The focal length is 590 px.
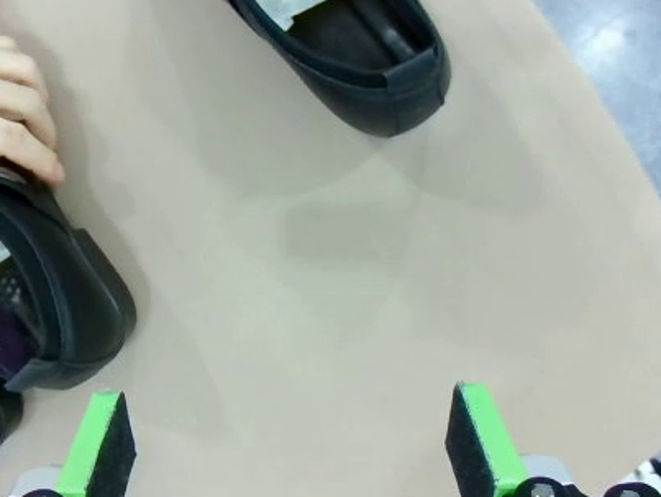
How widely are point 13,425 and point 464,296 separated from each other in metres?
0.308

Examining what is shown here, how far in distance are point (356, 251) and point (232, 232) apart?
0.075 metres

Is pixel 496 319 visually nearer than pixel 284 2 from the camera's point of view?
No

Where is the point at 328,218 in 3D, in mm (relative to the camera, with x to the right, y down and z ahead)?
(-1, -17, 350)

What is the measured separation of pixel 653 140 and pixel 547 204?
1063 mm

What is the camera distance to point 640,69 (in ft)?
3.872

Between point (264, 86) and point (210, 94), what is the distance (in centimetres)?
3.3

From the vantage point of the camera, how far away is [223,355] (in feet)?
1.185

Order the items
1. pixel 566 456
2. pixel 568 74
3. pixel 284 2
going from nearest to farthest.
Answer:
pixel 284 2 → pixel 568 74 → pixel 566 456

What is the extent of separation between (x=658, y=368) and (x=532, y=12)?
24.2cm

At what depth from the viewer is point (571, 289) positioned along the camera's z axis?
34.8 cm

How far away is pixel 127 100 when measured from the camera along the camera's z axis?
34.7 cm

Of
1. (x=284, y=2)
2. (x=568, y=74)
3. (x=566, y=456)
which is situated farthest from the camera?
(x=566, y=456)

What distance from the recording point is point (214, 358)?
362 mm

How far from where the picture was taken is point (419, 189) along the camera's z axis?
0.346 metres

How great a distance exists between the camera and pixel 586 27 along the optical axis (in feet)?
3.870

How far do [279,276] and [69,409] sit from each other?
0.575 ft

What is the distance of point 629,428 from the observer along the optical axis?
35.6 cm

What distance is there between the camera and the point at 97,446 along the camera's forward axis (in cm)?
10.7

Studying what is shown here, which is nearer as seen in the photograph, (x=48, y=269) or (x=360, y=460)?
(x=48, y=269)

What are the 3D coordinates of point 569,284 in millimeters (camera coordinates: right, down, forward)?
(148, 23, 348)

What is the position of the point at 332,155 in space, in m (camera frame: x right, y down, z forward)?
(0.001, -0.055, 0.346)

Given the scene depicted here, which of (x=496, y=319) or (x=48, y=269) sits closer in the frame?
(x=48, y=269)
